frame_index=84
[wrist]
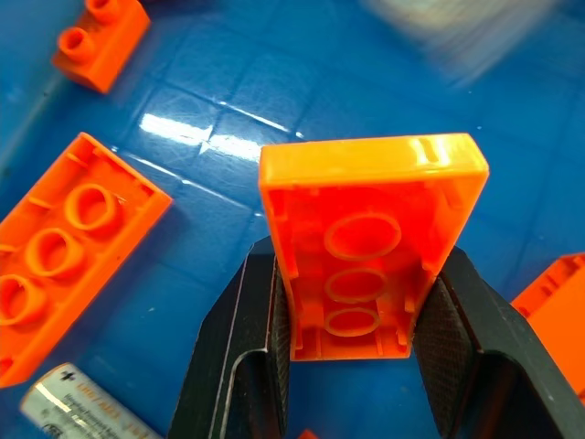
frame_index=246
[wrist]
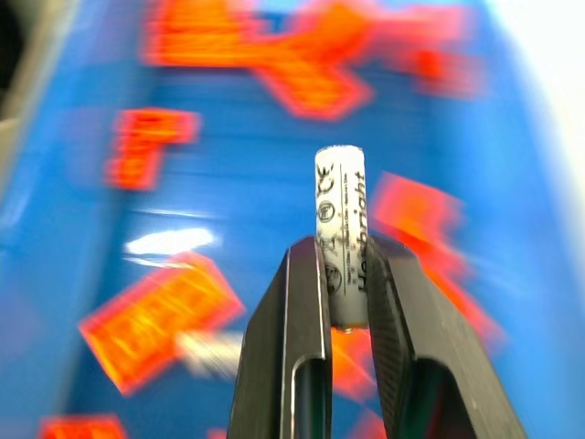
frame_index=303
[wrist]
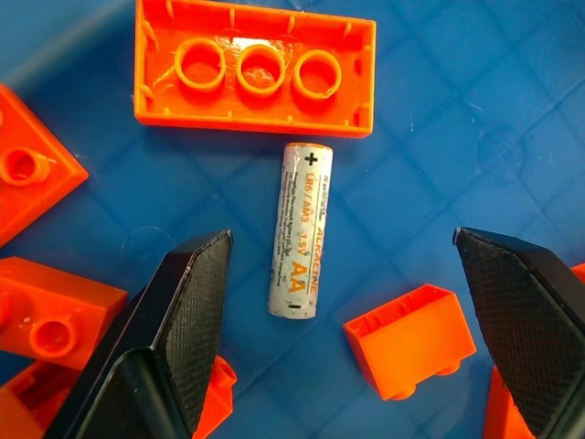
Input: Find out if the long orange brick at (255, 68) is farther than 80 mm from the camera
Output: Yep.
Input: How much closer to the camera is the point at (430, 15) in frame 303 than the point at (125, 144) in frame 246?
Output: 79 mm.
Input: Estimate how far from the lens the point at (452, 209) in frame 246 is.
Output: ~184 mm.
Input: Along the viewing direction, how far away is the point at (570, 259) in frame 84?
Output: ~111 mm.
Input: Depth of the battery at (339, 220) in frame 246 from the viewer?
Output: ~94 mm.
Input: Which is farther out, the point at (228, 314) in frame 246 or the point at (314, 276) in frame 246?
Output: The point at (228, 314) in frame 246.
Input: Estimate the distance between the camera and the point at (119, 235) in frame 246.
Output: ~181 mm.
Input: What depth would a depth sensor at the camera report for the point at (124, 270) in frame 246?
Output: ~174 mm.
